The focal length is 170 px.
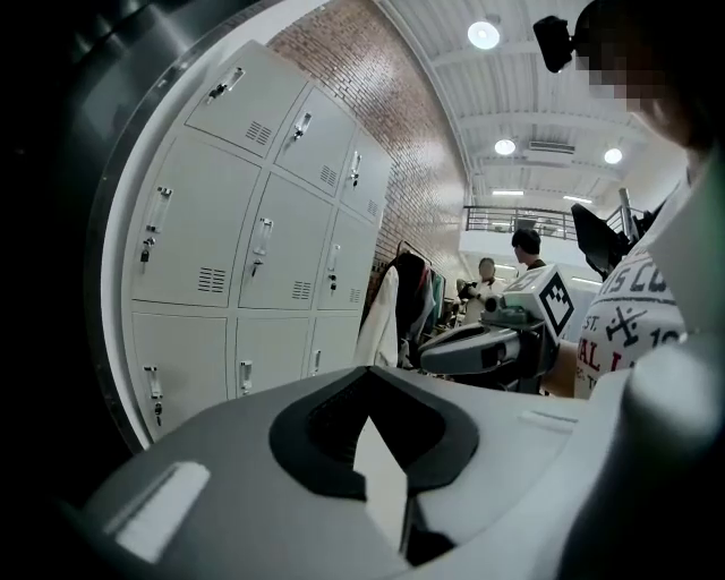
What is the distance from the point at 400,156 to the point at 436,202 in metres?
1.358

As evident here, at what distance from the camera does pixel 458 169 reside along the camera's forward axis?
146.70 inches

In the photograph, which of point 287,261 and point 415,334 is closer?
point 287,261

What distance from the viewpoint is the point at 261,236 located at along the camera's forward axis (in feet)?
1.476

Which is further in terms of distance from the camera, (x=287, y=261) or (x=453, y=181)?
(x=453, y=181)

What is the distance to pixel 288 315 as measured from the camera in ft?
1.859

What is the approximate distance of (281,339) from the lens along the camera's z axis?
55.6 centimetres

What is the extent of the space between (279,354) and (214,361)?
0.714 feet

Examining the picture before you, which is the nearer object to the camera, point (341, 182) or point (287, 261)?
point (287, 261)

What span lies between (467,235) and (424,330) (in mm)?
4385

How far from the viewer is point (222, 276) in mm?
385

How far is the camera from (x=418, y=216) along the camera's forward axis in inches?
84.78

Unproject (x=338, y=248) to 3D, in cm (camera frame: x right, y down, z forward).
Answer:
(-10.3, -16.6, 69.1)

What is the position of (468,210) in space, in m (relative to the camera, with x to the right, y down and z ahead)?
(3.334, -2.493, 4.640)

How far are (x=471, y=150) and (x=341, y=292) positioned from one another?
631.2cm

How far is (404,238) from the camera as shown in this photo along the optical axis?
1.949 meters

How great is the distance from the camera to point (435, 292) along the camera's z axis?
1.848 metres

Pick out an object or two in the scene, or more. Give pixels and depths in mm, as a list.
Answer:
- lockers [259, 261]: 462 mm
